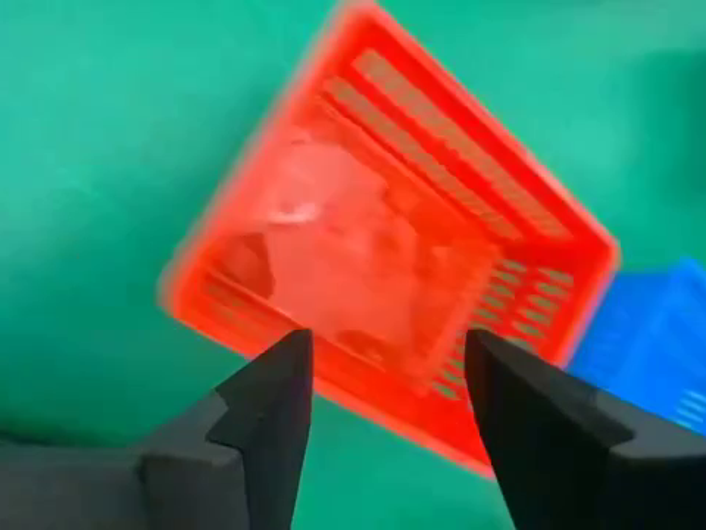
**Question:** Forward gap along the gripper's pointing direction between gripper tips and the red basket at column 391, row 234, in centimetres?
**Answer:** 11.6 cm

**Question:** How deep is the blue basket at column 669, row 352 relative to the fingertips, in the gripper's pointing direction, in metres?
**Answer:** 0.168 m

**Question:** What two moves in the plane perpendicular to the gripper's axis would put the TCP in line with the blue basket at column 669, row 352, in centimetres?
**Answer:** 19.7 cm right; 9.7 cm down

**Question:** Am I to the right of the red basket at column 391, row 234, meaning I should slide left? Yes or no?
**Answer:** no

